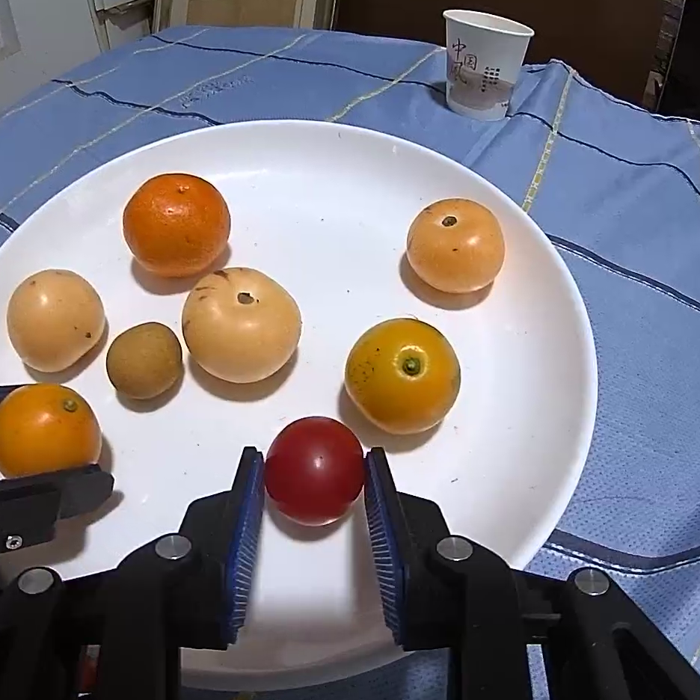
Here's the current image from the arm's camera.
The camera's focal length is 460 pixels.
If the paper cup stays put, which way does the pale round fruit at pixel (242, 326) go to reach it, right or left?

Right

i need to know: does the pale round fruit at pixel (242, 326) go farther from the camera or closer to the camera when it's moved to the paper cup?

Farther

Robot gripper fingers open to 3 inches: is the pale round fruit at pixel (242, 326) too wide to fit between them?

No

